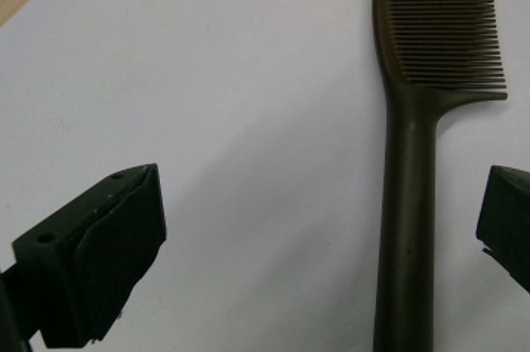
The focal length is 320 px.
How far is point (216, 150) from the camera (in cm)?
15.6
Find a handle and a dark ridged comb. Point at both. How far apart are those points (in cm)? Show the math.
Handle: at (404, 311), depth: about 11.1 cm
Dark ridged comb: at (437, 45), depth: about 13.9 cm
Offset across the image: about 10.7 cm
Depth offset = 13.9 - 11.1 = 2.8 cm
Distance = sqrt(offset across the image^2 + depth offset^2) = sqrt(10.7^2 + 2.8^2) = 11.1 cm
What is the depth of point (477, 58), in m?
0.134
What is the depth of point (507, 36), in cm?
13.5
